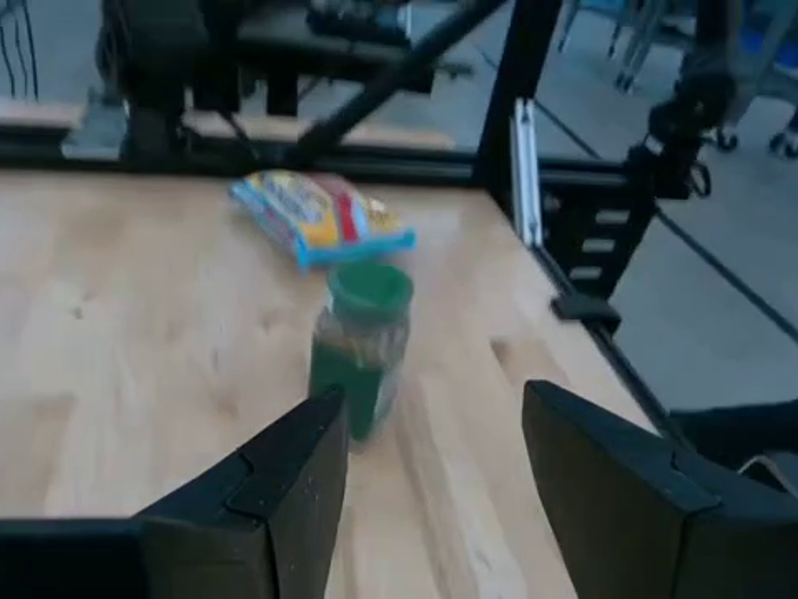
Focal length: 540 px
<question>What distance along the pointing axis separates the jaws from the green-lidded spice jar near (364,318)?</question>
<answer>~14.7 centimetres</answer>
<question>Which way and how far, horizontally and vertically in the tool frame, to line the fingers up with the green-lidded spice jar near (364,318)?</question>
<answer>left 1.9 centimetres, then down 4.0 centimetres</answer>
